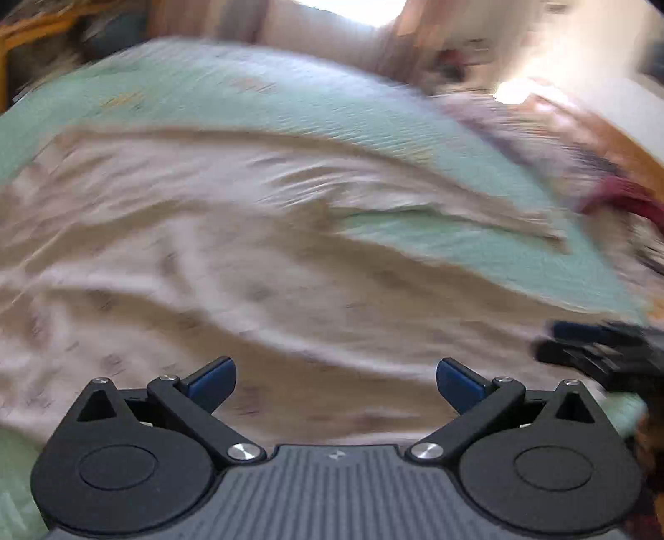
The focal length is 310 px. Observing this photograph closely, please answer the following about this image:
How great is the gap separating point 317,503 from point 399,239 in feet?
0.897

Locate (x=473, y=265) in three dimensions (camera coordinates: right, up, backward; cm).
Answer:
(15.4, 0.7, -31.7)

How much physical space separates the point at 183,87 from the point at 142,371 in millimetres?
542

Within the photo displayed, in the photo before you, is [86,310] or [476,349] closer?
[86,310]

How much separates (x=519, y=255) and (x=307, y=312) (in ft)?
1.138

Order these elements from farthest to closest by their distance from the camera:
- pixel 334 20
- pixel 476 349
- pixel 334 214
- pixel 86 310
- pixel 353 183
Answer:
pixel 334 20 > pixel 353 183 > pixel 334 214 > pixel 476 349 > pixel 86 310

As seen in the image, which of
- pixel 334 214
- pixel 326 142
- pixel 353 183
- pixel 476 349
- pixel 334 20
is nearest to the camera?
pixel 476 349

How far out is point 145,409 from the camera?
7.8 centimetres

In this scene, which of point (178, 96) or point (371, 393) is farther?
point (178, 96)

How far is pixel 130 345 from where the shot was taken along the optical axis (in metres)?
0.140

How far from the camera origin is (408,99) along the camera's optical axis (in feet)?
3.465

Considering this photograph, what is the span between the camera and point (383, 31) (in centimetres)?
188.6

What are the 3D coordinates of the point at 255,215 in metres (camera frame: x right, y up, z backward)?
(-0.062, 0.044, -0.245)

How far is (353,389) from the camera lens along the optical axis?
170 millimetres

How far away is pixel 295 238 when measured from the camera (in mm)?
239

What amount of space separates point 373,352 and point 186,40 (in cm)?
144.2

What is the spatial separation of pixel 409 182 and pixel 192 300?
1.083 ft

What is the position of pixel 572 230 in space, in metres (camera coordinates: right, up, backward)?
(0.649, 0.118, -0.655)

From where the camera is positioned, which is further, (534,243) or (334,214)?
(534,243)

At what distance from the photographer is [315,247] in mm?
239

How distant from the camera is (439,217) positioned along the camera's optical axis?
14.53 inches

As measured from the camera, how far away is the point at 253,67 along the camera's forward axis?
72.9cm

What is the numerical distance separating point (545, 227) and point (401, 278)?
476 millimetres
